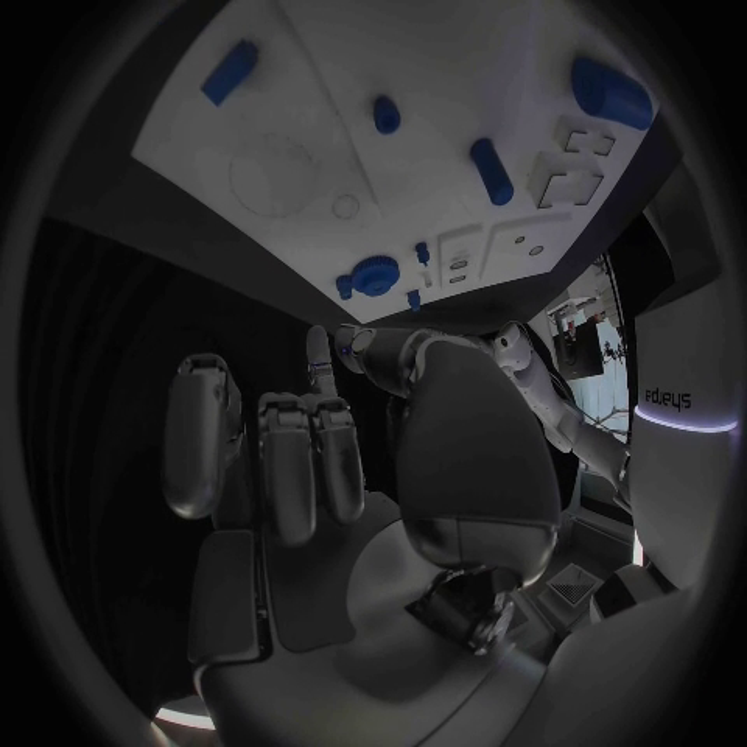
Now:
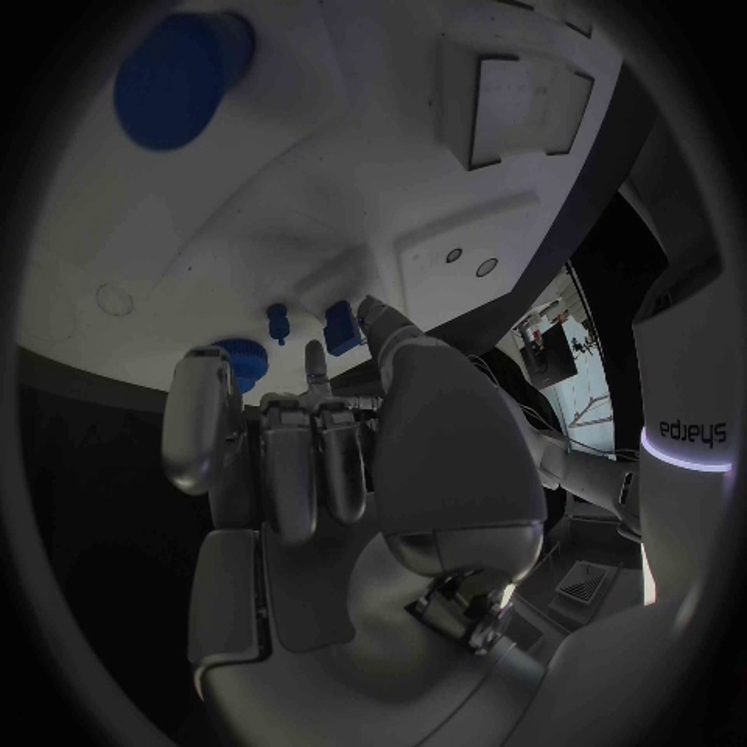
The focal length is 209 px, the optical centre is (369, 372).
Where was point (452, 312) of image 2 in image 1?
[508, 276]
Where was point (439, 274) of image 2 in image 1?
[509, 250]
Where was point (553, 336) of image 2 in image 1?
[585, 332]
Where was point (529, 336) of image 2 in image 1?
[564, 326]
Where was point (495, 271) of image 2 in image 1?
[541, 254]
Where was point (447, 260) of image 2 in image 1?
[515, 241]
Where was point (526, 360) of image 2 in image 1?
[558, 348]
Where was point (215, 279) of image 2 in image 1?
[407, 218]
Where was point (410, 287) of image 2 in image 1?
[491, 252]
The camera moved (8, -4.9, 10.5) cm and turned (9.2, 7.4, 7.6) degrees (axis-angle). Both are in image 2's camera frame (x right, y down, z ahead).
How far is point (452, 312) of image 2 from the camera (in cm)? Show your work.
Match in image 1: (508, 276)
Lens distortion: too large to triangulate
Depth ≈ 23.8 cm
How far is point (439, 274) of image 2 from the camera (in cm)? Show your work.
Match in image 1: (509, 250)
Lens distortion: too large to triangulate
Depth ≈ 15.6 cm
